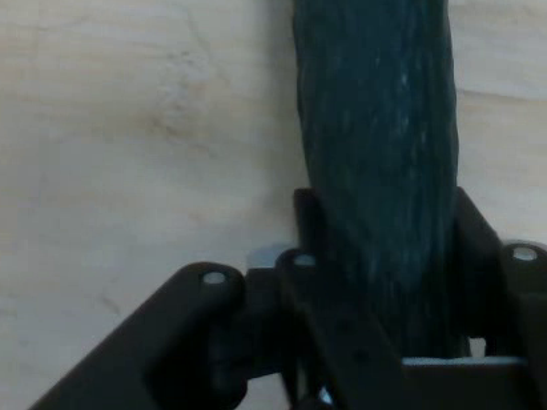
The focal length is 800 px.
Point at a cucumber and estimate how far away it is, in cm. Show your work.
Pixel: (364, 51)
Edge pixels: (297, 96), (454, 81)
Size in the image = √((454 − 297)² + (96 − 81)²) = 158 px
Actual size ≈ 3.4 cm
Distance from the camera = focal length × actual size ÷ size in the image = 800 × 3.4 ÷ 158 = 17.2 cm
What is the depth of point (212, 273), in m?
0.148
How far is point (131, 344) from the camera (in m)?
0.125
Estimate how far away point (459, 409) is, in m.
0.109
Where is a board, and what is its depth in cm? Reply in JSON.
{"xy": [27, 91], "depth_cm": 21.8}
